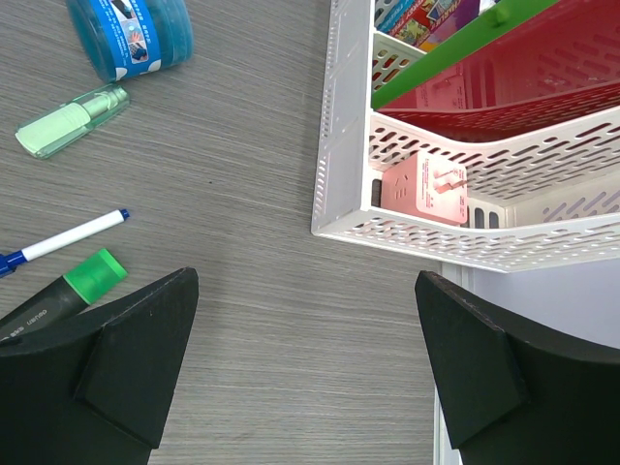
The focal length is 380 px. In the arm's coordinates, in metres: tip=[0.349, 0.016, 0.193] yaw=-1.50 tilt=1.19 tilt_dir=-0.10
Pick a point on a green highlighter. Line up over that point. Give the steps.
Green highlighter: at (46, 135)
Going straight down, the gripper lands at: (222, 311)
Gap right in the picture ≈ -0.138 m
Gap up in the picture ≈ 0.117 m
Picture right, in the arm's axes = (cos(yaw), sin(yaw)) = (cos(-1.50), sin(-1.50)) = (0.071, -0.997)
Picture up, in the arm's axes = (-sin(yaw), cos(yaw)) = (0.997, 0.071)
Move = gap right · picture right + gap up · picture up = -0.138 · (0.071, -0.997) + 0.117 · (0.997, 0.071) = (0.107, 0.146) m
New position = tip + move = (0.349, 0.016) + (0.107, 0.146) = (0.456, 0.162) m
Distance to move = √(0.107² + 0.146²) = 0.181 m
Lined up before the move (within 0.02 m)? 0.181 ≥ 0.02, so no
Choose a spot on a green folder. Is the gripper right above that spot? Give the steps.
Green folder: at (509, 14)
Going straight down, the gripper lands at: (222, 311)
Gap right in the picture ≈ 0.106 m
Gap up in the picture ≈ 0.148 m
Picture right, in the arm's axes = (cos(yaw), sin(yaw)) = (cos(-1.50), sin(-1.50)) = (0.071, -0.997)
Picture up, in the arm's axes = (-sin(yaw), cos(yaw)) = (0.997, 0.071)
Move = gap right · picture right + gap up · picture up = 0.106 · (0.071, -0.997) + 0.148 · (0.997, 0.071) = (0.155, -0.095) m
New position = tip + move = (0.349, 0.016) + (0.155, -0.095) = (0.504, -0.079) m
Distance to move = √(0.155² + (-0.095)²) = 0.182 m
Lined up (within 0.02 m)? 0.182 ≥ 0.02, so no
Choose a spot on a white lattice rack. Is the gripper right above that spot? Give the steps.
White lattice rack: at (545, 184)
Going straight down, the gripper lands at: (222, 311)
Gap right in the picture ≈ 0.307 m
Gap up in the picture ≈ 0.135 m
Picture right, in the arm's axes = (cos(yaw), sin(yaw)) = (cos(-1.50), sin(-1.50)) = (0.071, -0.997)
Picture up, in the arm's axes = (-sin(yaw), cos(yaw)) = (0.997, 0.071)
Move = gap right · picture right + gap up · picture up = 0.307 · (0.071, -0.997) + 0.135 · (0.997, 0.071) = (0.156, -0.296) m
New position = tip + move = (0.349, 0.016) + (0.156, -0.296) = (0.505, -0.280) m
Distance to move = √(0.156² + (-0.296)²) = 0.335 m
Lined up (within 0.02 m)? 0.335 ≥ 0.02, so no
